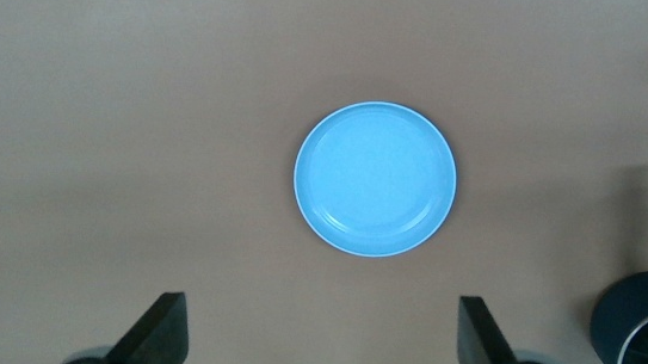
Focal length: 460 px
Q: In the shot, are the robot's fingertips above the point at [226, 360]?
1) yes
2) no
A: 1
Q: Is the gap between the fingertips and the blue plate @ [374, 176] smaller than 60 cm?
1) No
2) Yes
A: 2
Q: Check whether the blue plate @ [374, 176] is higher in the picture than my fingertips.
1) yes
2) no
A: 1
